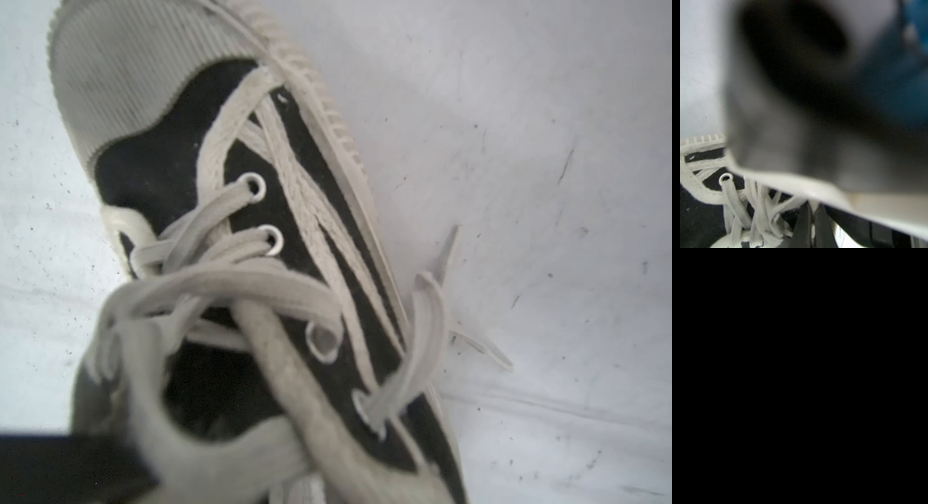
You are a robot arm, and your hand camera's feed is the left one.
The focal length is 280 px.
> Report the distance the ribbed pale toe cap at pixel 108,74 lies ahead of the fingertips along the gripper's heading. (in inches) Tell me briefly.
1.5 inches from the fingertips.
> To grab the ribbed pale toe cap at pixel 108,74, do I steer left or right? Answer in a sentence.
I'd say left.
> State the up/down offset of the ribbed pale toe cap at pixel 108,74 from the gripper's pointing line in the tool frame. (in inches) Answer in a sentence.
I'd say 3.7 inches up.
